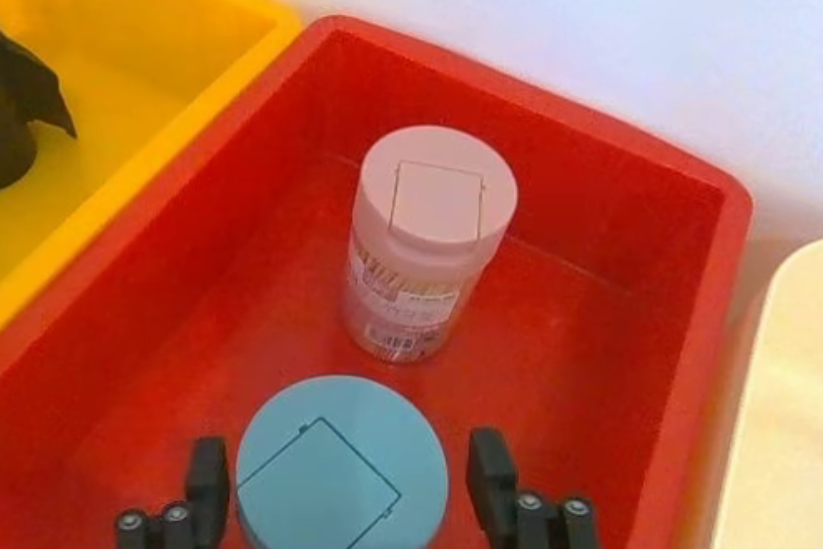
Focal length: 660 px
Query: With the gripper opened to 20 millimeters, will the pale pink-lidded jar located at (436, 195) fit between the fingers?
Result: no
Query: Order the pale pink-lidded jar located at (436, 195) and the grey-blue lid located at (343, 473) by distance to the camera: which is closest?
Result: grey-blue lid
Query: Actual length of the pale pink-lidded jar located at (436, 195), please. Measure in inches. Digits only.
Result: 3.4
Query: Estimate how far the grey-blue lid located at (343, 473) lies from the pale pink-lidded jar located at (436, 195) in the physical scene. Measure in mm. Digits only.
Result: 94
